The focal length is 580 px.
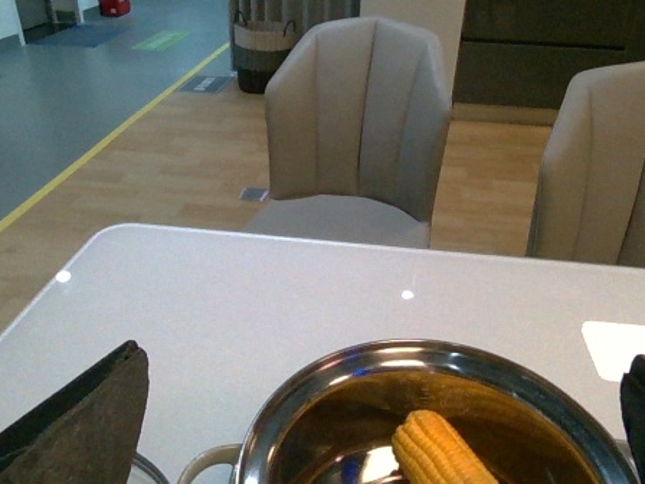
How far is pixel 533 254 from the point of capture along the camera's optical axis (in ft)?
3.850

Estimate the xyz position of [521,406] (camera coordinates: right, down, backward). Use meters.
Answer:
(0.136, 0.113, -0.390)

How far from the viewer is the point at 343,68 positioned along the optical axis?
4.922ft

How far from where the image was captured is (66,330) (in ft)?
2.161

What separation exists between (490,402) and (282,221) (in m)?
1.131

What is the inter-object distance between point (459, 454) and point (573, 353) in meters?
0.305

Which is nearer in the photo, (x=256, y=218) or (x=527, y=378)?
(x=527, y=378)

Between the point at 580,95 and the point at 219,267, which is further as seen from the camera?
the point at 580,95

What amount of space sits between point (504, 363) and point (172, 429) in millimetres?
311

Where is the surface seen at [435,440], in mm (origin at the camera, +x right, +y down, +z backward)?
(81, 142, -408)

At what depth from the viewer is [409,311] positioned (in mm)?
700

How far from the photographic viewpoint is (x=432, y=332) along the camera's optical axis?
669 millimetres

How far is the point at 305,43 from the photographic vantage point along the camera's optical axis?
1.496 metres

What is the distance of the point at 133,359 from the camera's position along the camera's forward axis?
9.3 cm

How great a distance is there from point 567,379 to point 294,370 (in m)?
0.291

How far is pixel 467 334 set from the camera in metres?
0.664

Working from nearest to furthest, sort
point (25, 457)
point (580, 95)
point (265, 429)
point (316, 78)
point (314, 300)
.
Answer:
point (25, 457) → point (265, 429) → point (314, 300) → point (580, 95) → point (316, 78)

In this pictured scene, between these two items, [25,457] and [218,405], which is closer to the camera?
[25,457]

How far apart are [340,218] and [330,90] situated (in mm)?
337

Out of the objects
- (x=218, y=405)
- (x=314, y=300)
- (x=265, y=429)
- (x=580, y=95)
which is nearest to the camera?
(x=265, y=429)

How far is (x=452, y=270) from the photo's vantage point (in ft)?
2.551

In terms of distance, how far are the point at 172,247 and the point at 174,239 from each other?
22mm

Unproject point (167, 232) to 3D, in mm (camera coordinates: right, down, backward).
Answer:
(-228, -14, -851)
